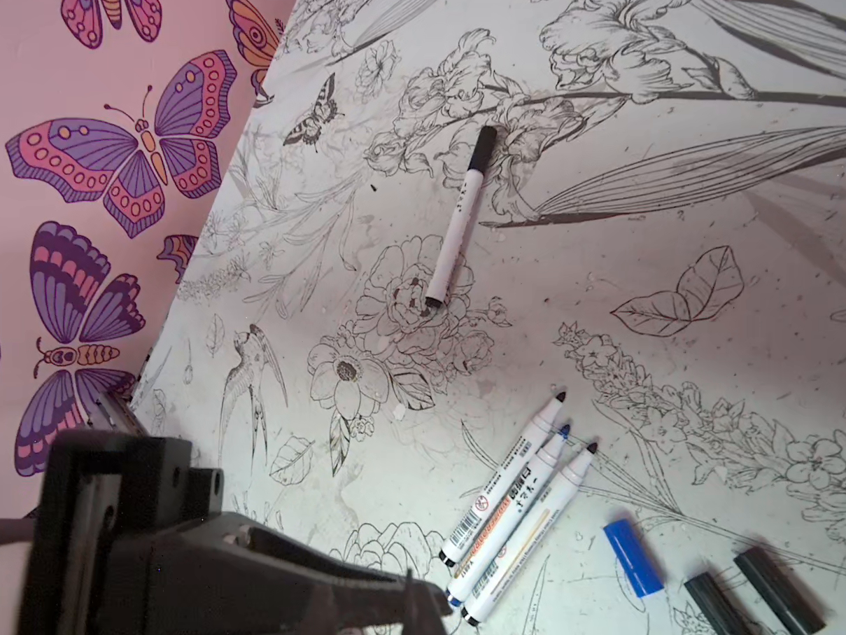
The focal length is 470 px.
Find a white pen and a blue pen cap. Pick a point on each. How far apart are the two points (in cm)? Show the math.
White pen: pixel (438, 289), depth ≈ 35.3 cm
Blue pen cap: pixel (629, 552), depth ≈ 24.5 cm
Offset in the image plane ≈ 16.2 cm
Depth offset = 35.3 - 24.5 = 10.8 cm
Straight-line distance = √(offset in the image plane² + depth offset²) = √(16.2² + 10.8²) = 19.5 cm
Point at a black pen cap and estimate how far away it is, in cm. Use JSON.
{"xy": [788, 604], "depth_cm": 20.4}
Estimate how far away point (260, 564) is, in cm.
11.3
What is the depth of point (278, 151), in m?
0.549
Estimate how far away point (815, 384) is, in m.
0.224
